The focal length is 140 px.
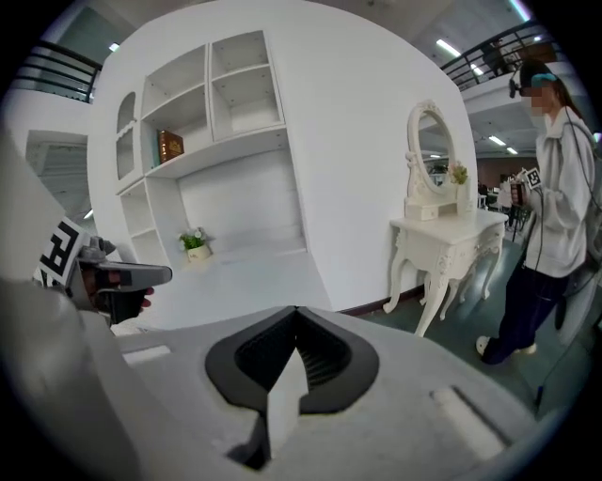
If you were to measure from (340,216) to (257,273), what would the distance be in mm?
569

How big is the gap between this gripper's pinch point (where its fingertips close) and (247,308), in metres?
0.282

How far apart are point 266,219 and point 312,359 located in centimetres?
75.2

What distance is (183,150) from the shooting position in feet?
2.030

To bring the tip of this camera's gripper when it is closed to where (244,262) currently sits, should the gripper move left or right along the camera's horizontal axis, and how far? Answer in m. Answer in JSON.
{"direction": "left", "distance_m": 0.235}

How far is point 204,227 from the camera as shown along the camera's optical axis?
2.520 feet

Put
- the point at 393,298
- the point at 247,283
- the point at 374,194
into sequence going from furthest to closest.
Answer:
the point at 393,298
the point at 374,194
the point at 247,283

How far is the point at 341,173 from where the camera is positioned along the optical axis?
2.434ft

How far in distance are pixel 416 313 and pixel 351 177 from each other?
1.260 m

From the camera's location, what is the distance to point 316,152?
0.699 m

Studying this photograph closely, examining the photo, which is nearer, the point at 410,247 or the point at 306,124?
the point at 306,124

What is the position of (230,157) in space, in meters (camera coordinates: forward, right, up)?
(0.635, -0.349, 0.413)

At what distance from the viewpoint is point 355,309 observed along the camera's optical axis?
3.475ft

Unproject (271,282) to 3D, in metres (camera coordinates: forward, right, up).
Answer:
(0.429, -0.086, -0.141)

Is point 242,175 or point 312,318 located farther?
point 242,175

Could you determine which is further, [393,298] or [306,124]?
[393,298]

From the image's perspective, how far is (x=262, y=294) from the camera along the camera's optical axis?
1.235 feet

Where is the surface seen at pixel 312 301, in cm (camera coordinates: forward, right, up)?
(32.4, 3.4, -15.4)

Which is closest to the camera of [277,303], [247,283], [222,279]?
[277,303]

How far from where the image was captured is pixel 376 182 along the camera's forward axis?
2.530 ft

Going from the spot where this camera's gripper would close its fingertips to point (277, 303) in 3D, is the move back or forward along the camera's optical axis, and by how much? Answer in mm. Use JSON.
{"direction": "forward", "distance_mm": 226}

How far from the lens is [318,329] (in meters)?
0.076

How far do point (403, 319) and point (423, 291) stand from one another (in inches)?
16.73

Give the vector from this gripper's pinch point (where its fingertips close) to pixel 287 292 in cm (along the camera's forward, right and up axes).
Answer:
(26.4, -2.4, -9.8)

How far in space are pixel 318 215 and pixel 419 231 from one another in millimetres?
570

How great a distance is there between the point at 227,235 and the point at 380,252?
1.011 meters

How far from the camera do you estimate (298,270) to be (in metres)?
0.475
